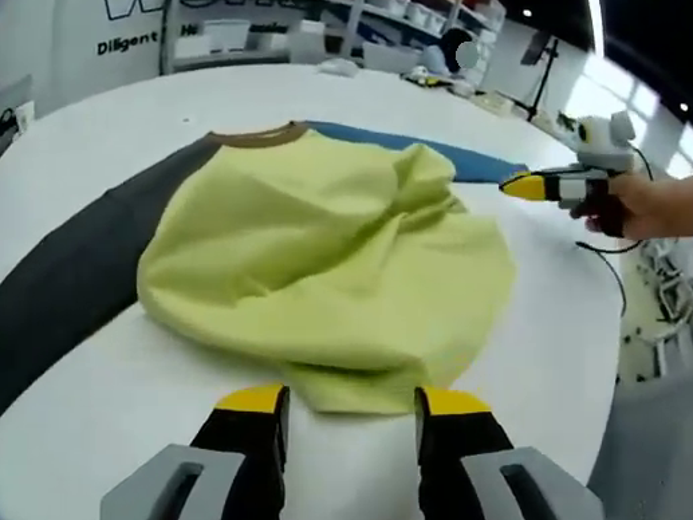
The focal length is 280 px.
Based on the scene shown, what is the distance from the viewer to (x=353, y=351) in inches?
4.73

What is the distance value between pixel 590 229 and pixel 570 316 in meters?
0.148

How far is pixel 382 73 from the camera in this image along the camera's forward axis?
1.176 metres

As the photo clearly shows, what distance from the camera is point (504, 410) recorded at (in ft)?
0.436

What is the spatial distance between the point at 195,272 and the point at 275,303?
4.4 centimetres

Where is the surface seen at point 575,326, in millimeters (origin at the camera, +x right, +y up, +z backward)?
(210, -61, -193)

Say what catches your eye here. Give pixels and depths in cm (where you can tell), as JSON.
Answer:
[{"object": "black cable", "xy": [615, 274]}, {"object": "blue stretch", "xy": [469, 153], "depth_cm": 44.0}, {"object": "yellow-green garment", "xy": [322, 262], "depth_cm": 17.3}, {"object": "brown collar", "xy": [262, 137], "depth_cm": 29.9}, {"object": "white table", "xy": [81, 126]}]

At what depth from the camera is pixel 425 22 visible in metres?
2.248

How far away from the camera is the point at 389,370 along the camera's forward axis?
0.129m

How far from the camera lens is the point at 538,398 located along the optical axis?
0.457 feet

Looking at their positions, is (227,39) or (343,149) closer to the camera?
(343,149)

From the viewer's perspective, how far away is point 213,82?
21.72 inches

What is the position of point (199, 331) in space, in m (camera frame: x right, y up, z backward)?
(-0.066, -0.032, -0.112)

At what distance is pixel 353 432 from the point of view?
11.7 centimetres

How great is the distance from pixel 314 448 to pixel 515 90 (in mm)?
5694

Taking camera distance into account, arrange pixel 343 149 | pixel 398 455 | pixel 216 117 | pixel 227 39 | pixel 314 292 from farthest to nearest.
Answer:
pixel 227 39 → pixel 216 117 → pixel 343 149 → pixel 314 292 → pixel 398 455

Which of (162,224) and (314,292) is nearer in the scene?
(162,224)

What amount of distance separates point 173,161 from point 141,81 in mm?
2402
